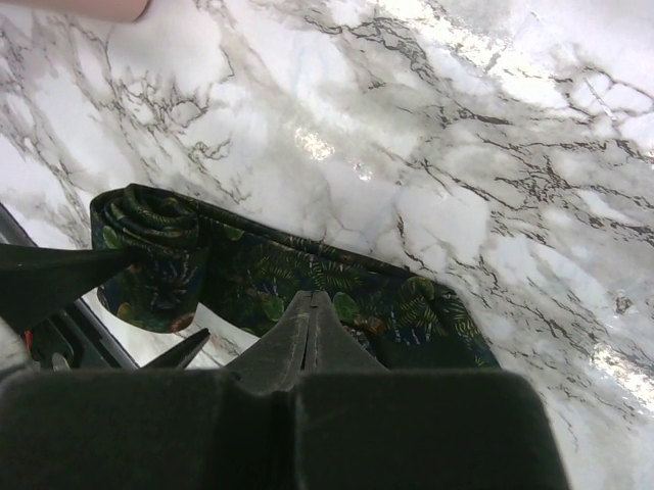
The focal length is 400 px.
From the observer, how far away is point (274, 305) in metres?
0.230

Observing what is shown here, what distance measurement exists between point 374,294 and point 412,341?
0.028 meters

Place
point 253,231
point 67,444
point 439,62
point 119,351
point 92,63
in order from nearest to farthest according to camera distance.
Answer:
1. point 67,444
2. point 439,62
3. point 253,231
4. point 92,63
5. point 119,351

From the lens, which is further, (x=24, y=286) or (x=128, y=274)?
(x=128, y=274)

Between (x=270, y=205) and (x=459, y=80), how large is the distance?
11.4 centimetres

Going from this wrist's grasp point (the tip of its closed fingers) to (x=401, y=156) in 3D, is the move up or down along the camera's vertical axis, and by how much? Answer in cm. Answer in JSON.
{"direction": "up", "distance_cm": 6.0}

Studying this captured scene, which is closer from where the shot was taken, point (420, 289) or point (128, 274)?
point (420, 289)

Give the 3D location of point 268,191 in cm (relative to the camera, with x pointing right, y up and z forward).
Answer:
(-3.4, 3.1, 22.1)

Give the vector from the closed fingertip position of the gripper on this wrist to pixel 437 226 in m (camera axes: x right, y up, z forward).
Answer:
(0.054, 0.029, 0.029)

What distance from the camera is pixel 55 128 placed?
1.017 ft

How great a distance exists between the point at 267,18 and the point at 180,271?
0.140 m

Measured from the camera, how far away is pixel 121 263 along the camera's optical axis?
0.218 meters

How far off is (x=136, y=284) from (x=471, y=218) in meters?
0.184

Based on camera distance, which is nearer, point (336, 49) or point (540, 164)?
point (540, 164)

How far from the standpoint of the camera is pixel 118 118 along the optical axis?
10.63 inches

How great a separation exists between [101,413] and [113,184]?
298 mm

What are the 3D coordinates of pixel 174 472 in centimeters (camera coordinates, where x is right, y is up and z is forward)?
(-1.2, -1.7, 3.0)

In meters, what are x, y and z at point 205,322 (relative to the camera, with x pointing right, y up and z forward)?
(-0.085, -0.052, 0.275)

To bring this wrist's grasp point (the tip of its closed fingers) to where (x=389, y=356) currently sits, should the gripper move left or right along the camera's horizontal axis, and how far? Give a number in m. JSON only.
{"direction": "right", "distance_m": 0.036}

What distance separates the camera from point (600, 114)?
139 mm

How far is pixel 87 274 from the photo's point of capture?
0.200 metres

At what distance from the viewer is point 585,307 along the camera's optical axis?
15.6cm

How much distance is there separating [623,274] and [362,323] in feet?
0.358

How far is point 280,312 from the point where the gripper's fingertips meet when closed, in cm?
8.5

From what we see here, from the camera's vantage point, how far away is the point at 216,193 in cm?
24.0

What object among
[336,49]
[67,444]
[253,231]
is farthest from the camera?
[253,231]

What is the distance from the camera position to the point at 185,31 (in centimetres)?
22.2
